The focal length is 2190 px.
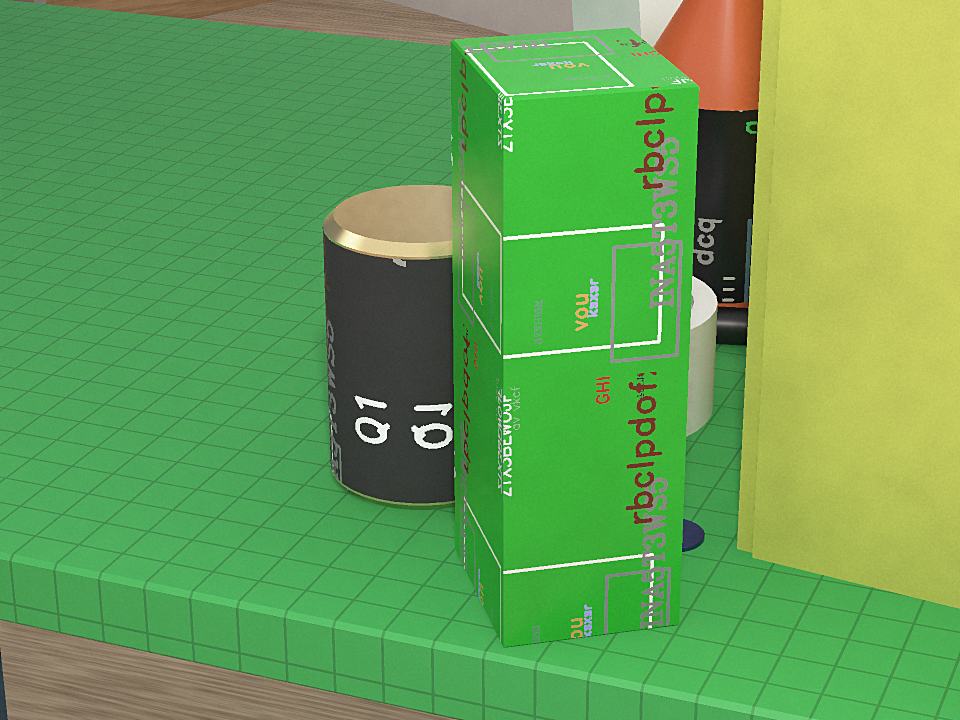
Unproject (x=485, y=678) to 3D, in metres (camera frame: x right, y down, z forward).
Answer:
(0.002, 0.109, 0.752)

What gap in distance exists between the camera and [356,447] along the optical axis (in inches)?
33.16

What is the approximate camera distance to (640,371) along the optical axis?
0.722 meters

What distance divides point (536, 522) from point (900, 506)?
0.135m

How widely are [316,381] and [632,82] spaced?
1.019 ft

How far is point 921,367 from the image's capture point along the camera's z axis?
2.460 ft

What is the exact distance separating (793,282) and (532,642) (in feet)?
0.506

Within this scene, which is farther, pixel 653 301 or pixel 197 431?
pixel 197 431

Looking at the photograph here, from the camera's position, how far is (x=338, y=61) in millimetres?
1432

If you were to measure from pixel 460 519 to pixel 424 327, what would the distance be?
2.85 inches

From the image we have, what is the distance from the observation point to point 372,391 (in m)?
0.827

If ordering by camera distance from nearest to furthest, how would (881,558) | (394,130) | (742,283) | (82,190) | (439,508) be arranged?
(881,558) → (439,508) → (742,283) → (82,190) → (394,130)

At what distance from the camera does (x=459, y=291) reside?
764mm

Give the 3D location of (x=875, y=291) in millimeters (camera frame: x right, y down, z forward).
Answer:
(135, -23, 748)

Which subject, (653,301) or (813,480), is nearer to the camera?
(653,301)

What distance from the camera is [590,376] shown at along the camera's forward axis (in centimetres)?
71.8

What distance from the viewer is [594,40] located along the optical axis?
0.736 meters

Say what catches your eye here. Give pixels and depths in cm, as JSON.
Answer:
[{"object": "box", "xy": [571, 328], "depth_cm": 71.0}]
